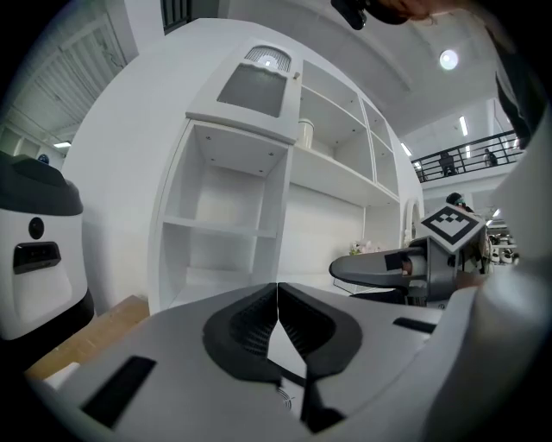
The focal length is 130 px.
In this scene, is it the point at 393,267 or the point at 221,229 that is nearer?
the point at 393,267

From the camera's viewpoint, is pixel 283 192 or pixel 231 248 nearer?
pixel 283 192

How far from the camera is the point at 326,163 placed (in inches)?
15.10

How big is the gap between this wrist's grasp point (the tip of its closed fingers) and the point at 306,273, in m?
0.555

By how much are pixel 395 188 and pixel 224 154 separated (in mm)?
862

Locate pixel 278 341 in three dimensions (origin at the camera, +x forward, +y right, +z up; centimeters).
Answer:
(24.2, 0.6, -28.4)

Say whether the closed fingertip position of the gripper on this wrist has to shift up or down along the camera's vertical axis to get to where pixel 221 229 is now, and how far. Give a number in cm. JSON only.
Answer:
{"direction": "up", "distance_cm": 3.6}

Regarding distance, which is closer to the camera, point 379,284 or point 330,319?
point 330,319

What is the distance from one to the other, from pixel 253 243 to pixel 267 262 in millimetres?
215

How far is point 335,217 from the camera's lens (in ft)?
2.244

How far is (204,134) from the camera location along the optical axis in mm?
280

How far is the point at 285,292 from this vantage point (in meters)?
0.092

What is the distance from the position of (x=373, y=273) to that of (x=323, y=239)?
56.8 centimetres

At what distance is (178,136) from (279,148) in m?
0.255

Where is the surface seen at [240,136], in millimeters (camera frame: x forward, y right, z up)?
(292, -90, 214)

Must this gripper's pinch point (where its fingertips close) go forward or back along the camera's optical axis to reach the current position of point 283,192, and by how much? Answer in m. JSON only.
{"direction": "forward", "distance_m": 0.202}

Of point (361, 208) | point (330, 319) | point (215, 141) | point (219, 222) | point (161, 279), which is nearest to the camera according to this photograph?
point (330, 319)

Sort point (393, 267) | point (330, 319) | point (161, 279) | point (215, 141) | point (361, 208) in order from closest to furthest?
point (330, 319) → point (393, 267) → point (161, 279) → point (215, 141) → point (361, 208)

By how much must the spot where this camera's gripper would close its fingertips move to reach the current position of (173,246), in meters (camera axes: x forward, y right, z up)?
(0.177, -0.275, -0.014)

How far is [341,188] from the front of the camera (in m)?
0.552

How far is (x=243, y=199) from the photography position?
0.527 metres

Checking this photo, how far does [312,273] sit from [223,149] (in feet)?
2.121

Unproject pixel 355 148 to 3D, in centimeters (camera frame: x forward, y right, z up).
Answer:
(54.9, 40.5, 36.5)

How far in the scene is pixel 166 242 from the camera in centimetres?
24.0

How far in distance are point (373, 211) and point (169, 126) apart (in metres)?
1.211

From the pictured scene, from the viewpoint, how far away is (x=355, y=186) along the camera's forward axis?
496mm

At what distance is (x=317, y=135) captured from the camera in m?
0.621
